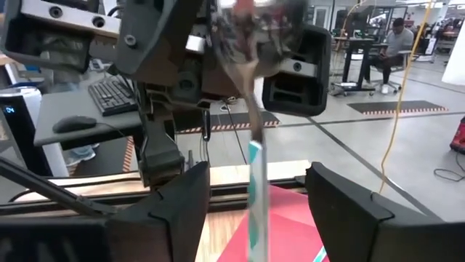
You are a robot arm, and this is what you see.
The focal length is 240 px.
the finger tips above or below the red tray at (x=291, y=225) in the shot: above
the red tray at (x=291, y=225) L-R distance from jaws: right: 11cm
